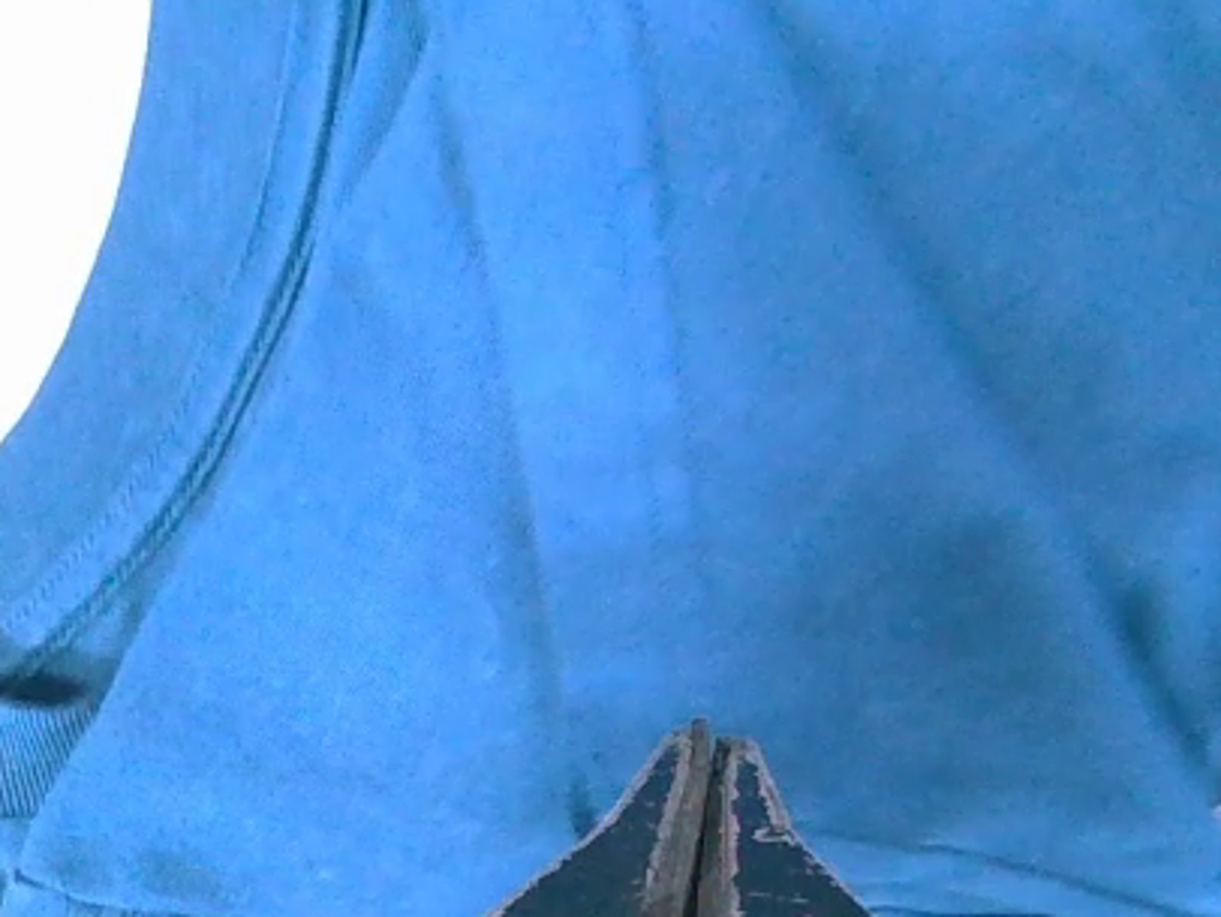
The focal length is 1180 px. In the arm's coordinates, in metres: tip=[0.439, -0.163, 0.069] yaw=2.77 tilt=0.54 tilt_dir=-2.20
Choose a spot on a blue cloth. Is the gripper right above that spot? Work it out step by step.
Blue cloth: pixel (1084, 368)
Spot straight below the gripper: (689, 643)
Offset right in the picture ≈ 0.061 m
Offset up in the picture ≈ 0.043 m
Picture right, in the arm's axes = (cos(yaw), sin(yaw)) = (cos(2.77), sin(2.77)) = (-0.932, 0.363)
Picture up, in the arm's axes = (-sin(yaw), cos(yaw)) = (-0.363, -0.932)
Move = offset right × picture right + offset up × picture up = 0.061 × (-0.932, 0.363) + 0.043 × (-0.363, -0.932) = (-0.072, -0.018) m
Target = tip + move = (0.439, -0.163) + (-0.072, -0.018) = (0.367, -0.181) m
Length of the move = √((-0.072)² + (-0.018)²) = 0.074 m
Lined up (within 0.02 m)? 0.074 ≥ 0.02, so no
